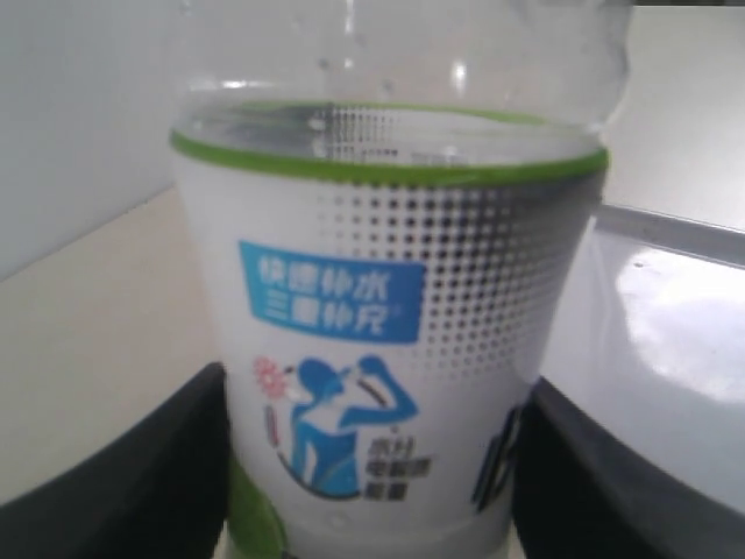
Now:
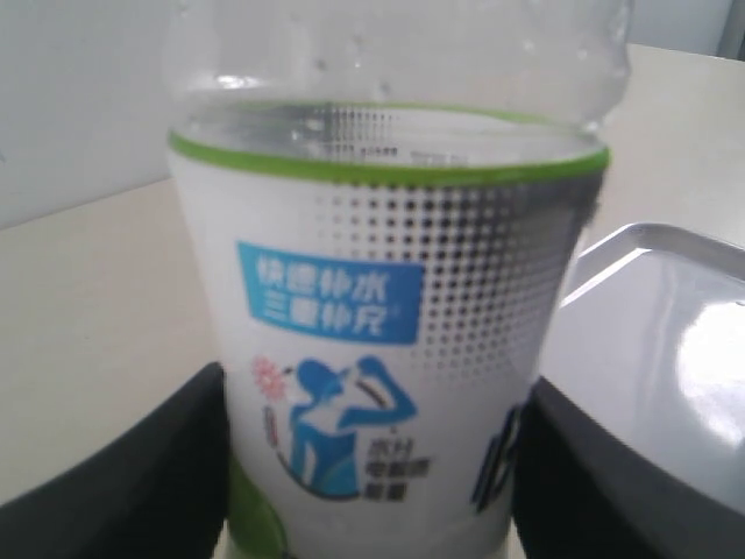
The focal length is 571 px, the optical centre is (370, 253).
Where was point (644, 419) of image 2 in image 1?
hidden
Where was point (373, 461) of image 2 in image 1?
moved
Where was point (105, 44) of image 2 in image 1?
out of view
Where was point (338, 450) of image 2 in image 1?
moved
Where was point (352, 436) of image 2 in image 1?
moved
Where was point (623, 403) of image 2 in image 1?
hidden
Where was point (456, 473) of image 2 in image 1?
moved
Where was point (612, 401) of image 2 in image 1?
hidden
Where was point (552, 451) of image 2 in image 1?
on the gripper
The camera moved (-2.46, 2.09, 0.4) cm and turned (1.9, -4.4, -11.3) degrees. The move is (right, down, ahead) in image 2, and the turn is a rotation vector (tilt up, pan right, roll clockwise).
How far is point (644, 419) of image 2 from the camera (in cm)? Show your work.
In image 1: hidden, so can't triangulate
Depth ≈ 22.9 cm
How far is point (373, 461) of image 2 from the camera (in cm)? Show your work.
In image 1: it moved, so can't triangulate
Depth ≈ 7.9 cm
